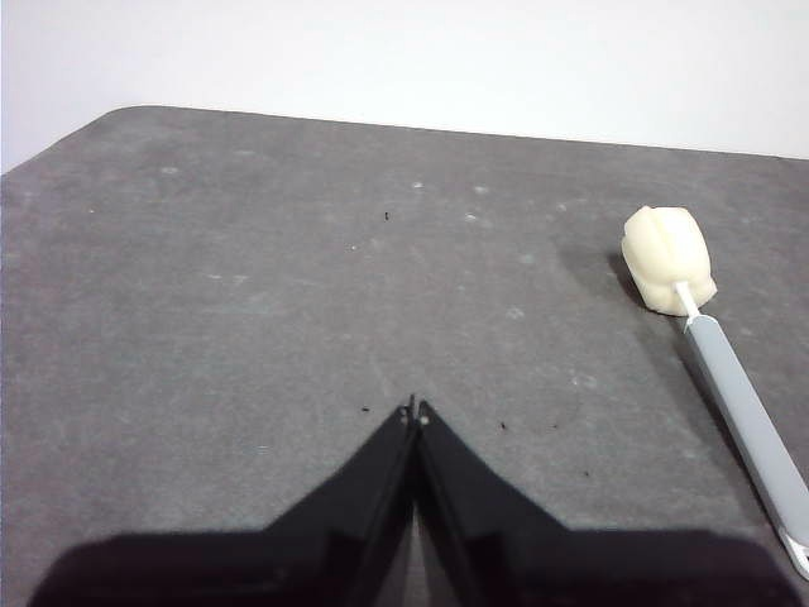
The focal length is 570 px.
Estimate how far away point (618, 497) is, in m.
0.268
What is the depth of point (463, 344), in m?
0.360
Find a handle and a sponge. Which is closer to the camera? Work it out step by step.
Handle: at (781, 487), depth: about 26.6 cm
Sponge: at (664, 249), depth: about 39.7 cm
Compare the depths: 26.6 < 39.7
Closer to the camera: handle
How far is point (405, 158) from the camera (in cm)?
65.2
